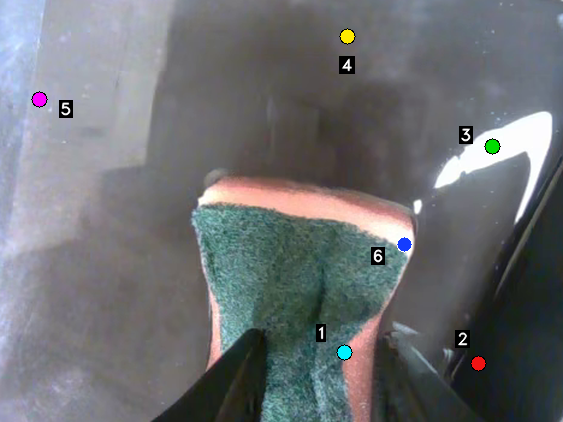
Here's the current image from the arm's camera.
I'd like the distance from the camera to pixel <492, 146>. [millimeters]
104 mm
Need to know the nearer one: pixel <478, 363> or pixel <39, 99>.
pixel <478, 363>
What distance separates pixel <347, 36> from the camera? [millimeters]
107 mm
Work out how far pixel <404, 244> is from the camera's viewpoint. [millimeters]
88 mm
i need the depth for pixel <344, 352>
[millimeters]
92 mm
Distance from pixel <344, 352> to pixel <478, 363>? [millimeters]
42 mm
